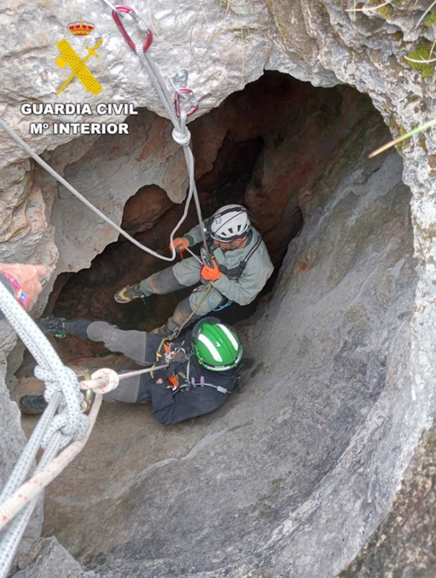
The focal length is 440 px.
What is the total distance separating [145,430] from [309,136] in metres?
4.30

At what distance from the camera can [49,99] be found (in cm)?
284

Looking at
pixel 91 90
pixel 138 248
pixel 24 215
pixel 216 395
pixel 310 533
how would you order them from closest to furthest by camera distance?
1. pixel 310 533
2. pixel 91 90
3. pixel 24 215
4. pixel 216 395
5. pixel 138 248

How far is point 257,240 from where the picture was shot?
5.25m

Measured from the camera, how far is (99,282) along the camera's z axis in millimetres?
6047

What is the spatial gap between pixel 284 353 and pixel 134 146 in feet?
8.53

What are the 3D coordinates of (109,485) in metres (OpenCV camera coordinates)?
(-0.87, 1.57, 3.53)

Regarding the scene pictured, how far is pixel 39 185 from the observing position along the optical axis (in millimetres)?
3783

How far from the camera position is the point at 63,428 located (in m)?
1.93

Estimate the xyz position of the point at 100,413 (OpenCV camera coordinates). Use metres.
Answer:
(-1.26, 1.33, 4.73)

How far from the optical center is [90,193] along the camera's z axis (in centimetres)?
453

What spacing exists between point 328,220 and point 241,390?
204 cm

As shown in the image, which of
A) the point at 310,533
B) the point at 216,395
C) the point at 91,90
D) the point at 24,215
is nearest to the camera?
the point at 310,533

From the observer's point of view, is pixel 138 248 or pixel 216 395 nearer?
pixel 216 395

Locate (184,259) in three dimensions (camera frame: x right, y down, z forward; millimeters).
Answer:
(-433, -386, 5724)

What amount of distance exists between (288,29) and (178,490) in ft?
10.2

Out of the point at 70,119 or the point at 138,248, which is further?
the point at 138,248

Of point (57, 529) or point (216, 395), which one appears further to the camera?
point (216, 395)

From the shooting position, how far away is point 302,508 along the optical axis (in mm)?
2544

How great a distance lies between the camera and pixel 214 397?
4.40 m

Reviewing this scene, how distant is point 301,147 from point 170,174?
80.0 inches

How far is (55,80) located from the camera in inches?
108

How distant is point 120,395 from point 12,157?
248 centimetres
